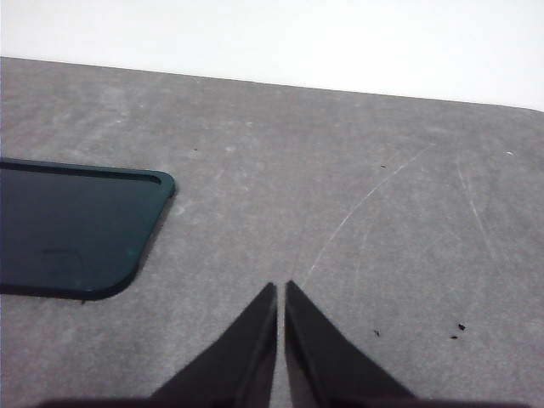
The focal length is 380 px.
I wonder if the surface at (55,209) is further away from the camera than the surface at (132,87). No
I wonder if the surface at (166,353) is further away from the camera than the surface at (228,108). No
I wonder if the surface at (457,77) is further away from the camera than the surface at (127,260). Yes
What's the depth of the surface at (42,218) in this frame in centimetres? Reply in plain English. The depth is 31.4 cm.
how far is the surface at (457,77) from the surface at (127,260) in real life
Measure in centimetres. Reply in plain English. Estimated: 60.6 cm.
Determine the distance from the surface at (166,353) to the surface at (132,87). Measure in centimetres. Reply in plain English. 48.3 cm or so.
